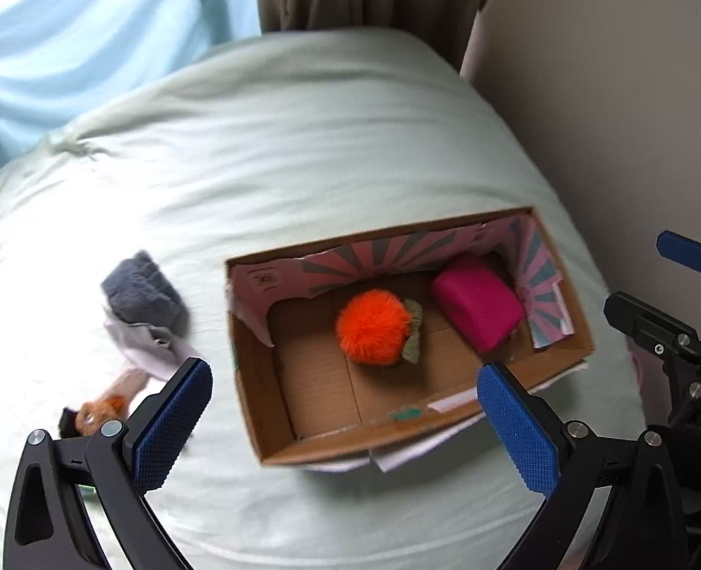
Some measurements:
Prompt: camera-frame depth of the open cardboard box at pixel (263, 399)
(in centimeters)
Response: 21.8 centimeters

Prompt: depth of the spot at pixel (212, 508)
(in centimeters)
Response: 21.0 centimeters

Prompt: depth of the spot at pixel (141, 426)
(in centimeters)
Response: 6.5 centimeters

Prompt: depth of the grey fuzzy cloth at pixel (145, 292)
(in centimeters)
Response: 24.7 centimeters

